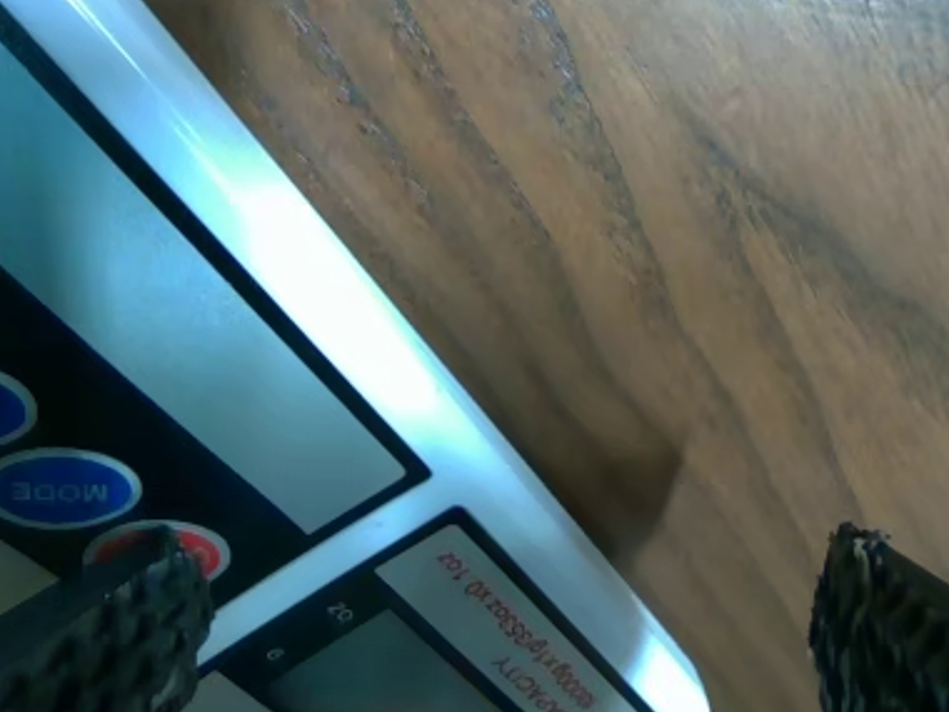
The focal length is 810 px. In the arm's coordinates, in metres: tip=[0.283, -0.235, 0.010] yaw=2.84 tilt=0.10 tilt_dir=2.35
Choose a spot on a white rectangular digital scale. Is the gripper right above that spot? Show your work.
White rectangular digital scale: pixel (63, 346)
Spot straight below the gripper: (501, 535)
Offset right in the image ≈ -0.043 m
Offset up in the image ≈ 0.032 m
Image right, in the arm's axes = (cos(yaw), sin(yaw)) = (cos(2.84), sin(2.84)) = (-0.955, 0.297)
Image up, in the arm's axes = (-sin(yaw), cos(yaw)) = (-0.297, -0.955)
Move = offset right × image right + offset up × image up = -0.043 × (-0.955, 0.297) + 0.032 × (-0.297, -0.955) = (0.032, -0.043) m
New position = tip + move = (0.283, -0.235) + (0.032, -0.043) = (0.315, -0.278) m
Distance to move = √(0.032² + (-0.043)²) = 0.054 m
Lined up (within 0.02 m)? 0.054 ≥ 0.02, so no
